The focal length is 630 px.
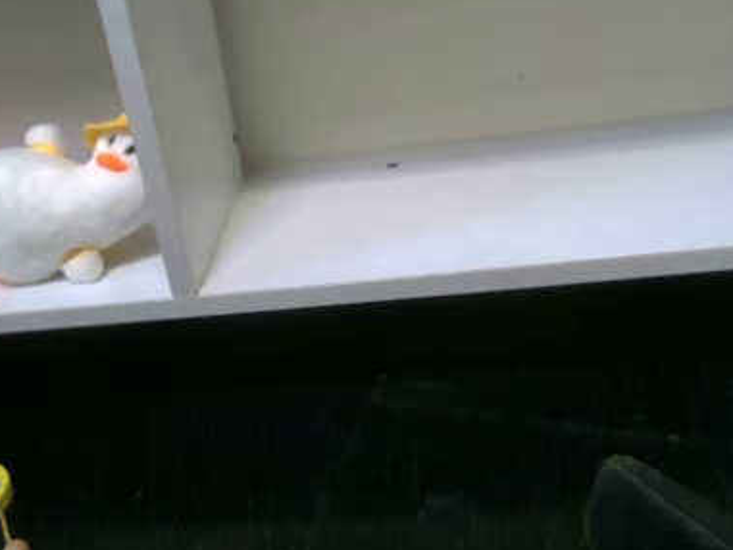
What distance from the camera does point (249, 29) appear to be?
417 mm

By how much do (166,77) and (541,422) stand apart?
25.9cm

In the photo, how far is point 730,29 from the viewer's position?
43.5 cm

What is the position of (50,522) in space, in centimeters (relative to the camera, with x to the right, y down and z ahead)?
(-16.1, 12.7, 30.5)

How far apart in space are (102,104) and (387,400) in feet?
0.92

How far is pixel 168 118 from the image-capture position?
0.29 meters

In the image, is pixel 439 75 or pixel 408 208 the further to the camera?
pixel 439 75

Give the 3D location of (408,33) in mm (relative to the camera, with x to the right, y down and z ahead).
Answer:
(27, -161, 425)

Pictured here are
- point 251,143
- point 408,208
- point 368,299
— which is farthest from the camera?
point 251,143

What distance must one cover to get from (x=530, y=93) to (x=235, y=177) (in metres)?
0.21

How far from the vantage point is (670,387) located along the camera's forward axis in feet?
1.18

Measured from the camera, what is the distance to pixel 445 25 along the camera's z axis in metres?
0.42

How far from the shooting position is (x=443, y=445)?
1.095ft

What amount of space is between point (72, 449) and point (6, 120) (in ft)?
0.79

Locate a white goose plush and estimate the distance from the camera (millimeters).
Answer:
(45, 204), 311 millimeters

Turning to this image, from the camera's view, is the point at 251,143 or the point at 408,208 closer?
the point at 408,208

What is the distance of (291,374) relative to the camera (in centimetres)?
39.6

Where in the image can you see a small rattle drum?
(2, 504)

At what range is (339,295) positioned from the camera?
1.014 ft
